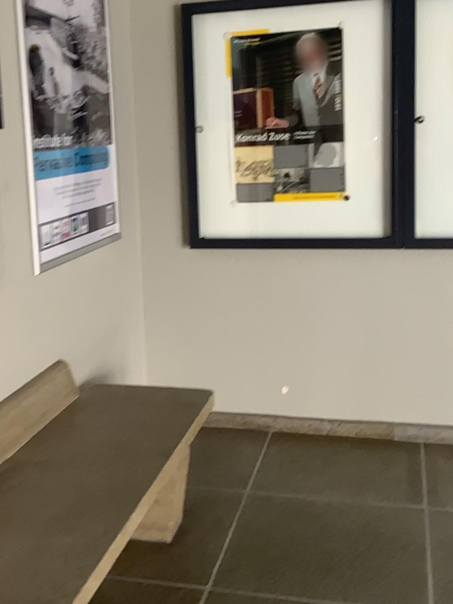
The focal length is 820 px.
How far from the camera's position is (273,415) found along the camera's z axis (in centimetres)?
398

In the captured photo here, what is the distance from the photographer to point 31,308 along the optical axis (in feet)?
9.33

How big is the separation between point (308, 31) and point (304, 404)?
1.71 metres

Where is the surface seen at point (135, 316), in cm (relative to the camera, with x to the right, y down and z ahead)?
(-44, 7, 393)

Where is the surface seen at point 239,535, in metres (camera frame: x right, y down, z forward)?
(0.04, 0.82, 3.00)

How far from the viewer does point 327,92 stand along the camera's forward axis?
11.9ft

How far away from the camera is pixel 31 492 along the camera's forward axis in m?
2.32

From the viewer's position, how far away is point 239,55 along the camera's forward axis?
12.0ft

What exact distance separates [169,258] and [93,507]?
1.85m

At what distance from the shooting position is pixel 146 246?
3903 millimetres

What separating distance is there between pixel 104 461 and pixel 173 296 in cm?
153

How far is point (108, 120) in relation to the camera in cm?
345

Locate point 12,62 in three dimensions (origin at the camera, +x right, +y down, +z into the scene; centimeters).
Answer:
(-70, -79, 261)

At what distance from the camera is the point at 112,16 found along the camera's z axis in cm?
368

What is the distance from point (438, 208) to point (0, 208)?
194cm

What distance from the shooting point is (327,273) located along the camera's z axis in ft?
12.5

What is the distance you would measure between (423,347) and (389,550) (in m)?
1.13
